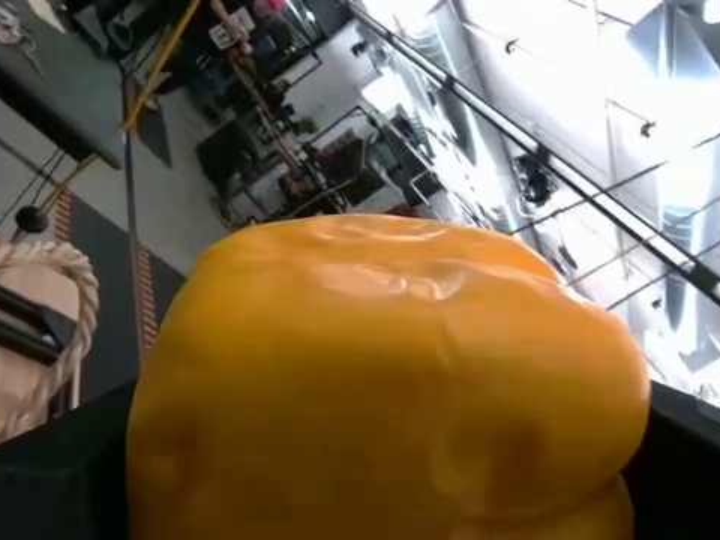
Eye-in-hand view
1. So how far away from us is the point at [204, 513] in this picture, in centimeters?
6.1 centimeters from the camera.
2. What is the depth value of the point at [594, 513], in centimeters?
Looks like 6.6 centimeters.
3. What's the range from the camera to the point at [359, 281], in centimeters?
That's 7.0 centimeters.
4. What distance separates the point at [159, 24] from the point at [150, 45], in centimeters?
Approximately 4.9 centimeters.
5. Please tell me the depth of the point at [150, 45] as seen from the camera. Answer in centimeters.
Close to 103.9 centimeters.
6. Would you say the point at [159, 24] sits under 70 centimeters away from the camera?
no
